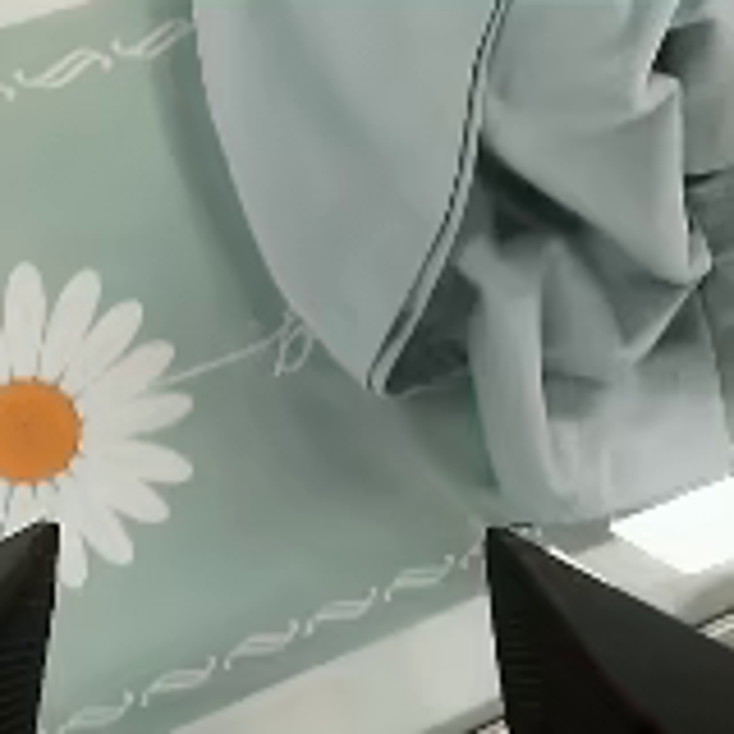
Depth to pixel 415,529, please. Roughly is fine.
45 centimeters.
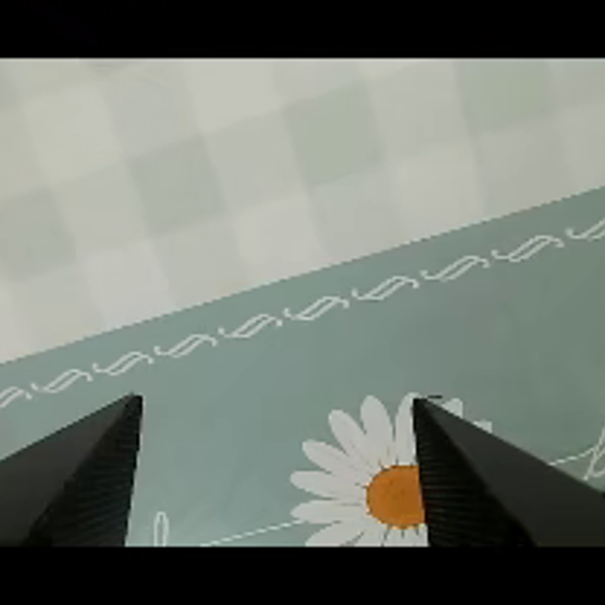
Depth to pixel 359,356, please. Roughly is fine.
36 centimeters.
